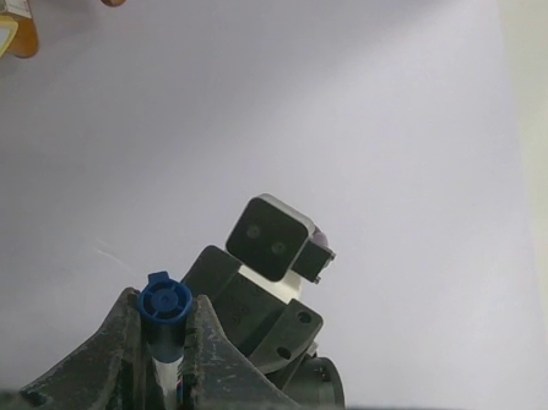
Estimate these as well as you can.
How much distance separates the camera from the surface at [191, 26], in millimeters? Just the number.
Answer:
813
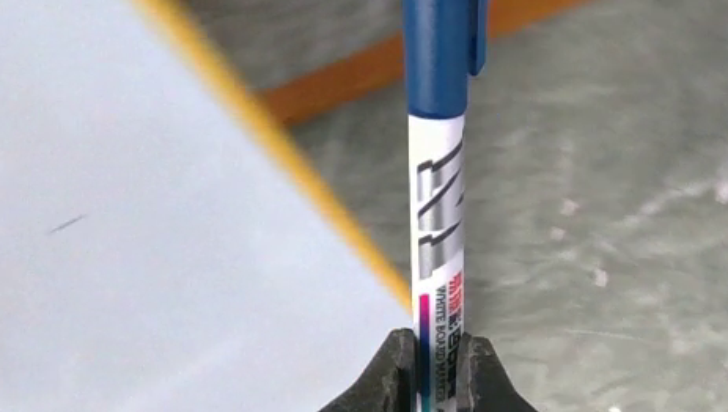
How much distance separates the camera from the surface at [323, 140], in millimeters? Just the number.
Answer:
378
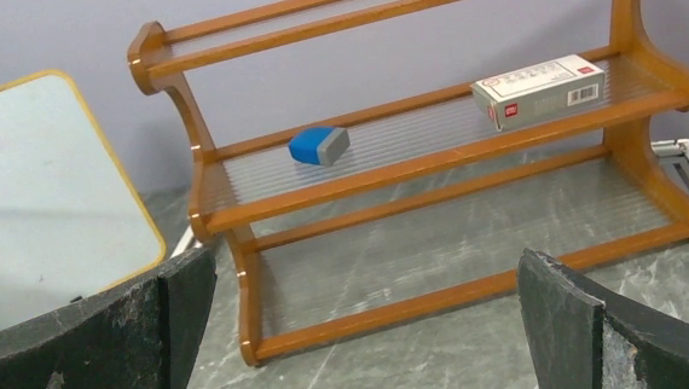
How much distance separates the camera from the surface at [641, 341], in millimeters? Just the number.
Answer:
76
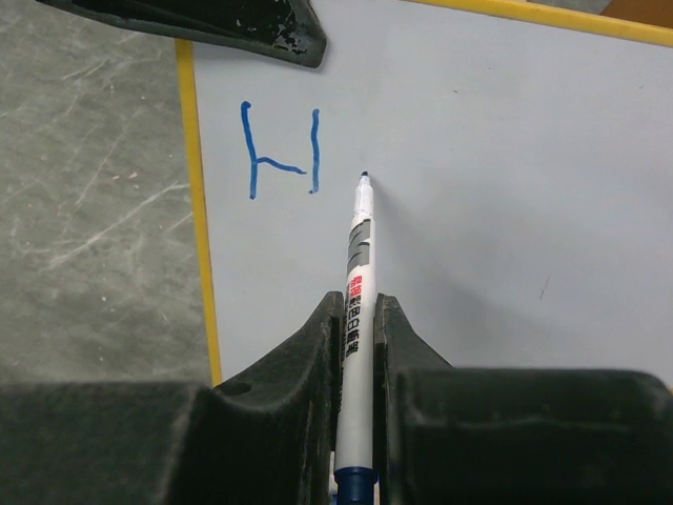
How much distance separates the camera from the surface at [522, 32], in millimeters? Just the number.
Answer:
172
